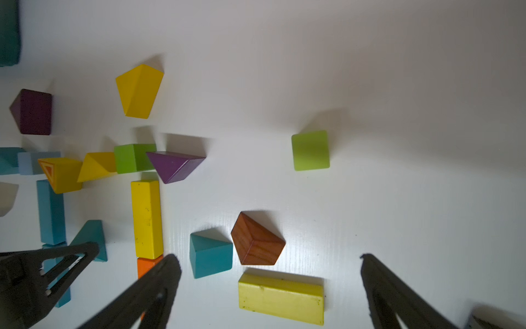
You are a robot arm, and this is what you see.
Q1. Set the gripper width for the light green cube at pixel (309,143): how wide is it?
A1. 0.030 m

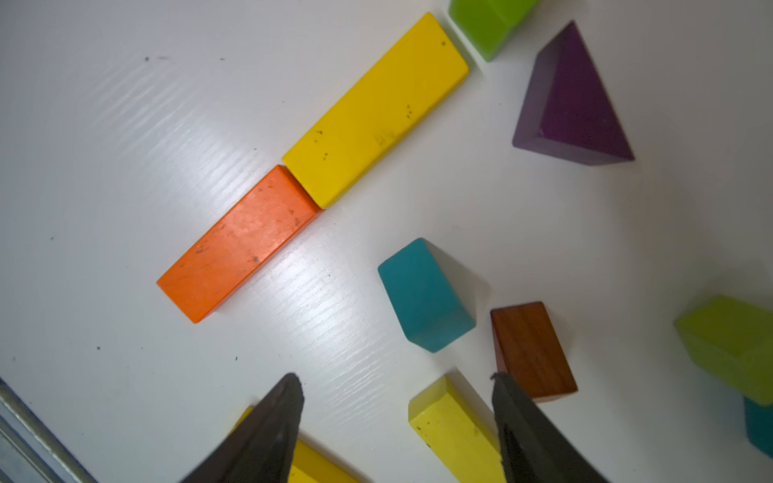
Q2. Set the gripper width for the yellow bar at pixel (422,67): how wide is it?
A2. 0.031 m

